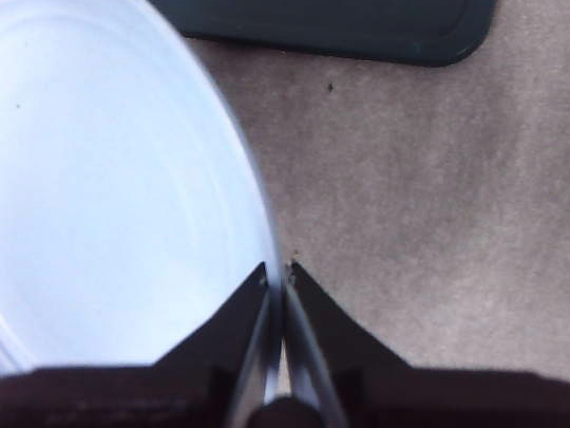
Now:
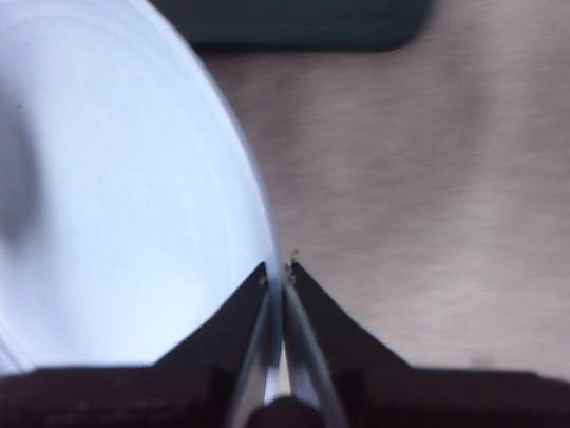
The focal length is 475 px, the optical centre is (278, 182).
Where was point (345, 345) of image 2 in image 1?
on the gripper
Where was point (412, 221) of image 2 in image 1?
[438, 234]
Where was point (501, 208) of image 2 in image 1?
[528, 231]
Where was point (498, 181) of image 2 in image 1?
[528, 204]
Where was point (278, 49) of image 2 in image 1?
[322, 54]
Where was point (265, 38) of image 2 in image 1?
[311, 42]
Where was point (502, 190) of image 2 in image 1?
[531, 214]
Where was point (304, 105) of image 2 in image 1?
[342, 110]
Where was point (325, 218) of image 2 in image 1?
[352, 222]
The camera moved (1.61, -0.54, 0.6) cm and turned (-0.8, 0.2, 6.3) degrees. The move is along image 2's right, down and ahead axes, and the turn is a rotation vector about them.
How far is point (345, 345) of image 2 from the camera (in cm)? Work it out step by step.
Same point in image 1: it moves with the camera, so can't triangulate
Depth by eye ~ 8.7 cm
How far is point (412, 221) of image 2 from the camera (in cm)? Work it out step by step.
Same point in image 1: (438, 234)
Lens distortion: small
Without the rotation = (438, 234) rotated by (0.8, -0.2, -6.3) degrees = (440, 210)
Disparity in x = 440 - 412 = 28 px
Pixels from centre = 440 - 278 = 162 px
Depth = (focal length * move right - pixels from centre * move ahead) / disparity = (475 * 1.61 - 162 * 0.6) / 28 = (764.75 - 97.2) / 28 = 667.55 / 28 = 23.8 cm
